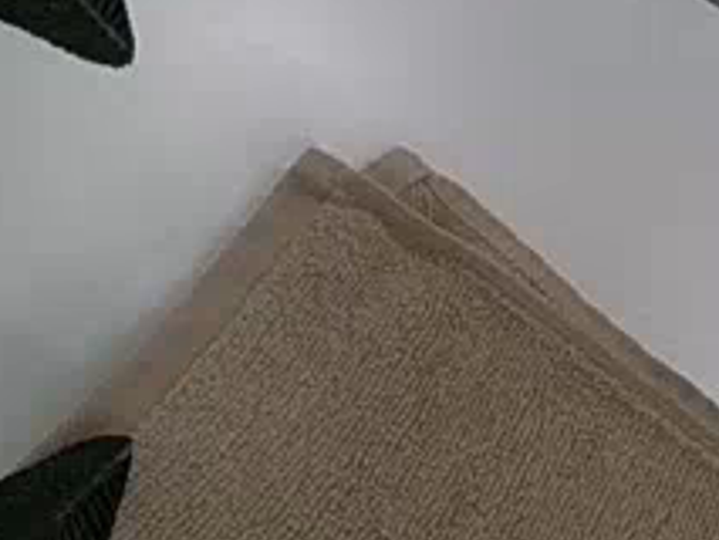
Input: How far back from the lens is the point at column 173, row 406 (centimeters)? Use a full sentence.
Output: Relative to the camera, the point at column 173, row 406 sits at a depth of 20.1cm.
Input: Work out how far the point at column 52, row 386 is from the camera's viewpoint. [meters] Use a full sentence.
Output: Measured from the camera, the point at column 52, row 386 is 0.199m away.
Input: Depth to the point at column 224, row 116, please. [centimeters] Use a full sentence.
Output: Looking through the camera, the point at column 224, row 116 is about 23.9cm away.
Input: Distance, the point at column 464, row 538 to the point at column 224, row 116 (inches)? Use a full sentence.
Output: The point at column 224, row 116 lies at a distance from the point at column 464, row 538 of about 5.8in.
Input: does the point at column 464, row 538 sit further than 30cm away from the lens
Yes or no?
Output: No.
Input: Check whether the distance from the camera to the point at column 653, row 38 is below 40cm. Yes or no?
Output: Yes.
